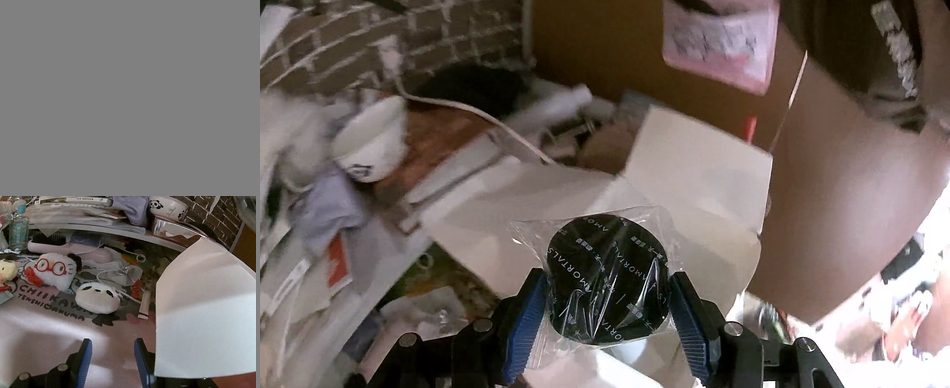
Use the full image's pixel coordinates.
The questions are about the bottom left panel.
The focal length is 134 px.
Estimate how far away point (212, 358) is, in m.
0.05
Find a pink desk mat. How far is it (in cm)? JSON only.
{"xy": [48, 340], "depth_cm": 12.8}
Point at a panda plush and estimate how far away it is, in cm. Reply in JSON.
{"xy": [98, 298], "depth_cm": 16.0}
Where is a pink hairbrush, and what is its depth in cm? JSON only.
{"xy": [61, 246], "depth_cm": 24.4}
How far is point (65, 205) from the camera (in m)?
0.25
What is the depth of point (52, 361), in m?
0.11
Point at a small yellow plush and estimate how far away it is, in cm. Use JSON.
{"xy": [5, 271], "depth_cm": 14.9}
